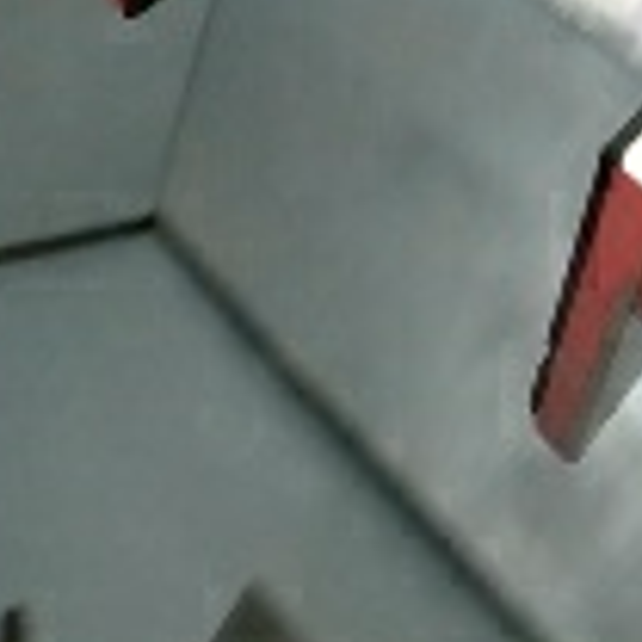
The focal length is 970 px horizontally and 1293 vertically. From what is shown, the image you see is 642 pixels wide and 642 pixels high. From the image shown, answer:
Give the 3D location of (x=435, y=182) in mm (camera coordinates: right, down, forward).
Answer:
(57, -52, 486)

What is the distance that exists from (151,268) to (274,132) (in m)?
0.086

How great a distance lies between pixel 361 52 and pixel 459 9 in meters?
0.055

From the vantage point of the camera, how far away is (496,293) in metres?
0.457

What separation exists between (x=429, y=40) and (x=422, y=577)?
22.0 centimetres

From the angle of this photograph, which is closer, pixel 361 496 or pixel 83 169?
pixel 361 496

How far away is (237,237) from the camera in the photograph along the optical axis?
1.652ft

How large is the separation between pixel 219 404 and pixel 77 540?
10.3cm

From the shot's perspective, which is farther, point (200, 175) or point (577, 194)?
point (200, 175)

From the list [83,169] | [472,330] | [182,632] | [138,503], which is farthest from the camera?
[83,169]

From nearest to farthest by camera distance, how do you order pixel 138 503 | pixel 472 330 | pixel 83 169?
pixel 138 503 < pixel 472 330 < pixel 83 169

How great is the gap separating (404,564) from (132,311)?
163mm

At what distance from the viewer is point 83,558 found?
358 mm

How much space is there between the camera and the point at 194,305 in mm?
496

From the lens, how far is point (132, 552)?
36.8 centimetres

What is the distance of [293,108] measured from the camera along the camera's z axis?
1.720ft

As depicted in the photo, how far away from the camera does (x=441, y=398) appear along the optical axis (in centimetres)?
44.5

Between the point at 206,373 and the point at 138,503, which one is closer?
the point at 138,503

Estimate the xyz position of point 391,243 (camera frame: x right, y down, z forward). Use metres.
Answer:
(0.035, -0.028, 0.480)

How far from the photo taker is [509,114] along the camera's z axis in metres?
0.490

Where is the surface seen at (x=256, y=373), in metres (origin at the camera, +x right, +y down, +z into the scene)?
(-0.032, 0.020, 0.476)

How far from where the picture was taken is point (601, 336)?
161 millimetres

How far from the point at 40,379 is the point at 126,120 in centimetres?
14.2
